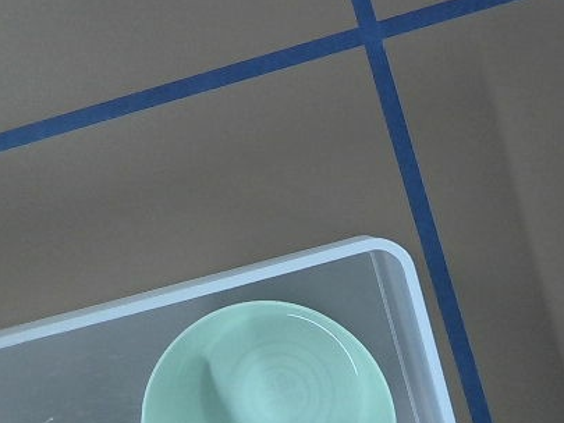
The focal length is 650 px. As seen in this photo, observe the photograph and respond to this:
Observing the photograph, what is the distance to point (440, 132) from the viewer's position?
0.335 meters

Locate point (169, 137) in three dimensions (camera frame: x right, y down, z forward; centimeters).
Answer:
(-6.1, -4.0, 35.3)

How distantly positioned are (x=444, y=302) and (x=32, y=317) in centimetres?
22.4

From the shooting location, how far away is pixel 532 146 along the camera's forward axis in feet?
1.083

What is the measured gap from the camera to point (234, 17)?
344 millimetres

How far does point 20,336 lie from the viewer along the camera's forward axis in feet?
0.892

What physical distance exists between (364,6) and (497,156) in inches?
4.20

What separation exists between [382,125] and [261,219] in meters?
0.082

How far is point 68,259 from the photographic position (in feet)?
1.196

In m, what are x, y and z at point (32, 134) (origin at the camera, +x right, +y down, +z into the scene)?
(-0.135, -0.042, 0.362)

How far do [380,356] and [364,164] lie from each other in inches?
4.04

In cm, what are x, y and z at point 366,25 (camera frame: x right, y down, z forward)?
(4.5, -9.9, 33.6)

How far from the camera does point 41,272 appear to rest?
0.367 metres

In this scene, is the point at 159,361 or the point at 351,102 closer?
the point at 351,102

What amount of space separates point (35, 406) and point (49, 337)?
0.039 metres

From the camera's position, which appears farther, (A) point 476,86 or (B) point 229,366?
(B) point 229,366

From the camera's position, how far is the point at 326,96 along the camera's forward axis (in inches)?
13.44

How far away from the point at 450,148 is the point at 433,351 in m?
0.129

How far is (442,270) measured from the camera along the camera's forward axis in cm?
34.0

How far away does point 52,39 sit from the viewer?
1.172 feet
